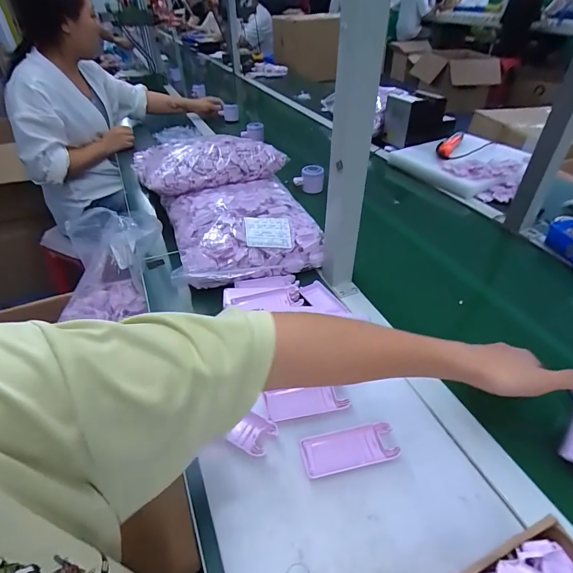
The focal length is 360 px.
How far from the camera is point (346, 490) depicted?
1.227 feet

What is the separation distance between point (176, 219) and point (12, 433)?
0.553 meters

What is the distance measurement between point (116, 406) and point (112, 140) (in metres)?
1.098

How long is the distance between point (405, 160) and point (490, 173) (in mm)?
224

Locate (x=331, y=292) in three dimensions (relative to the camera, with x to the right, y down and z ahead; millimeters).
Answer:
(78, 10, 625)

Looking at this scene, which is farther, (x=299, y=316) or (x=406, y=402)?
(x=406, y=402)

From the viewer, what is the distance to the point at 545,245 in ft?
2.383

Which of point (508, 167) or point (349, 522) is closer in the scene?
point (349, 522)

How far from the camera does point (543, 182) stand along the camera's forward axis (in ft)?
2.296

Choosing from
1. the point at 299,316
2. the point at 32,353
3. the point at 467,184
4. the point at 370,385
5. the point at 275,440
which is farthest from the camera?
the point at 467,184

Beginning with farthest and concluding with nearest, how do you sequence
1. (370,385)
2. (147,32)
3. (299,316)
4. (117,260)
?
(147,32) > (117,260) > (370,385) > (299,316)

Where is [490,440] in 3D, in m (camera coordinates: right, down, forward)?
(0.236, 0.179, 0.420)

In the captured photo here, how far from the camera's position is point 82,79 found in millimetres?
1019

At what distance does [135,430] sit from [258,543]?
20.8 centimetres

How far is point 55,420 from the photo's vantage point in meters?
0.196

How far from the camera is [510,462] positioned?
402 mm

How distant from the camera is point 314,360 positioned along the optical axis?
12.98 inches

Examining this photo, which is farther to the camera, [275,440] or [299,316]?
[275,440]

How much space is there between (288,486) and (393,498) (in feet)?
0.355

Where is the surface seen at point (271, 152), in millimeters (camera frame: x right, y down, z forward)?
(-33, -287, 776)

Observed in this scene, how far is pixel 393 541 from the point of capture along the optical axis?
0.346m

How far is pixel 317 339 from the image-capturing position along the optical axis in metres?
0.327

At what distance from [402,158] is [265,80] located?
54.30 inches
